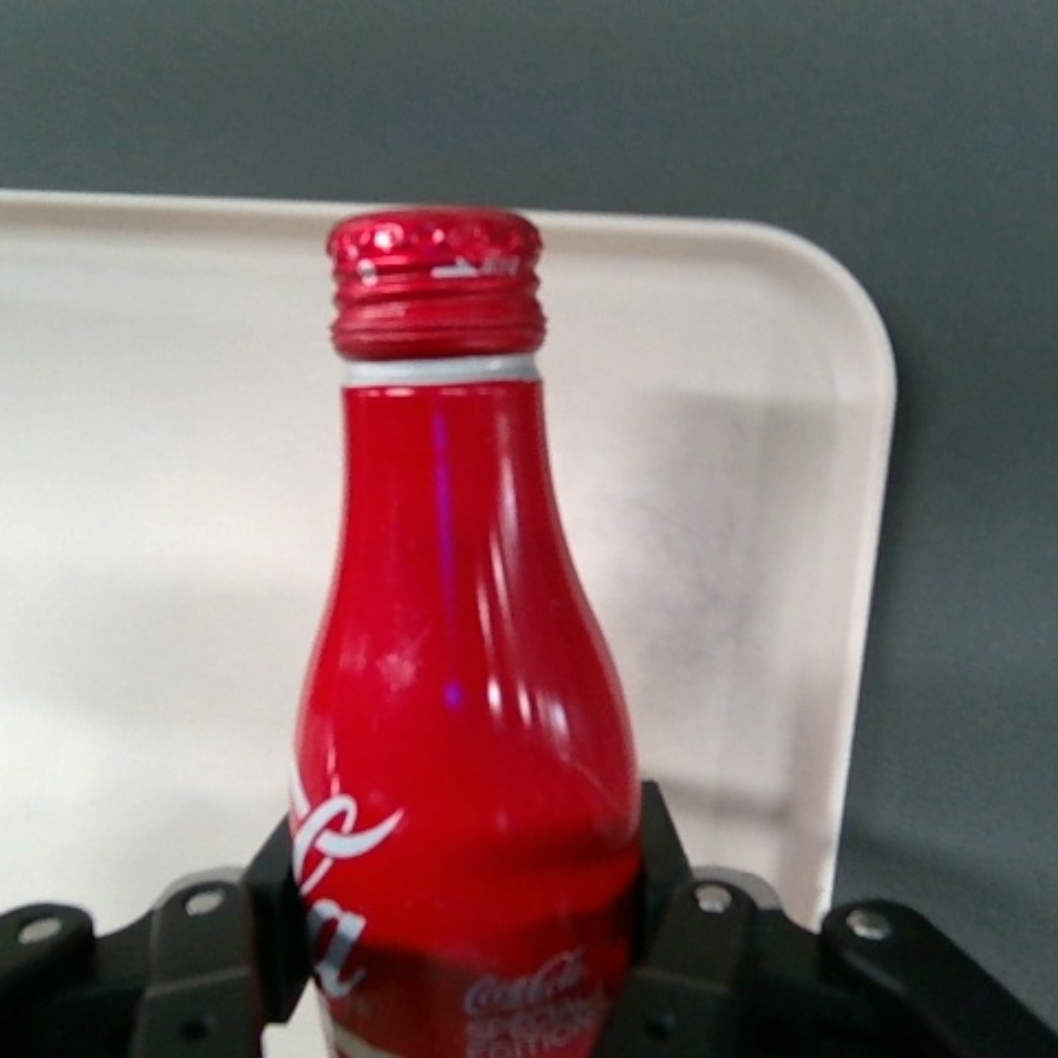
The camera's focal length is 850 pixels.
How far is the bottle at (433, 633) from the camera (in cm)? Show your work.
Actual size ≈ 4.0 cm
Endpoints: (320, 633), (600, 633)
Apparent size = 600 - 320 = 280 px
Distance from the camera = focal length * actual size / apparent size = 850 * 4.0 / 280 = 12.1 cm
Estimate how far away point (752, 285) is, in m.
0.192
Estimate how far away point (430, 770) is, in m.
0.113
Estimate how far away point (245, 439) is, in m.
0.218
